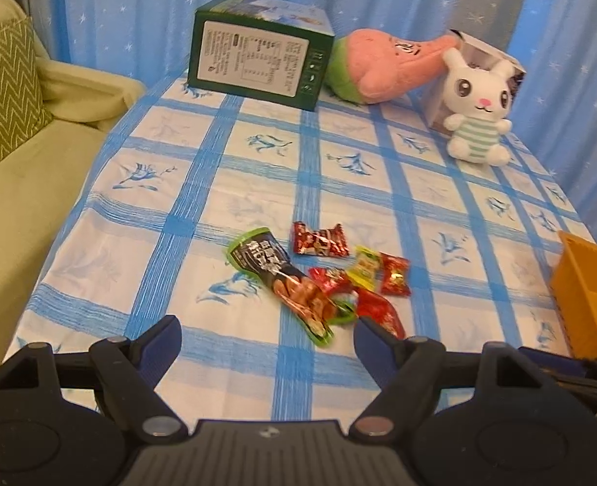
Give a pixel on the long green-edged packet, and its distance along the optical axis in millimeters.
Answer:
[286,289], 289 millimeters

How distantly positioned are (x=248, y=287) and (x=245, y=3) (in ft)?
1.637

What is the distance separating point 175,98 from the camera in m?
0.480

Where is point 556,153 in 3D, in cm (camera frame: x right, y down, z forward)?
(70.5, -23.3, 78.4)

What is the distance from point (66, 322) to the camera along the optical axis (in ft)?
0.755

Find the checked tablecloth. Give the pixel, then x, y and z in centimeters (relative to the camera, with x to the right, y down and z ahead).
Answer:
(191, 197), at (-10.8, -4.5, 35.4)

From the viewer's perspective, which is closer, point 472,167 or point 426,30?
point 472,167

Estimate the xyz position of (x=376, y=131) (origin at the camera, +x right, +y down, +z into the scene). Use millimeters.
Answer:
(127, -177, 556)

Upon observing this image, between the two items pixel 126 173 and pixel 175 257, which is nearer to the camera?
pixel 175 257

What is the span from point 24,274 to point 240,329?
2.049 ft

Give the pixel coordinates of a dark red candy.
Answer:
(320, 239)

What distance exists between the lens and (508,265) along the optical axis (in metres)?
0.415

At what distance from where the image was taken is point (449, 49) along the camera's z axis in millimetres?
523

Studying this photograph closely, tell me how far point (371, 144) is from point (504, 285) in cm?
27.5

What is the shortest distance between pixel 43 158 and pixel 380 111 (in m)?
0.869

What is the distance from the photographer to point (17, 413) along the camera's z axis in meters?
0.051

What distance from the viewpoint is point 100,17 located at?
86.6cm

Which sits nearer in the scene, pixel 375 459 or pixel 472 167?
pixel 375 459

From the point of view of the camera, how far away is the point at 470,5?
1.957 feet

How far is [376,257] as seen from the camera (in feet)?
1.149
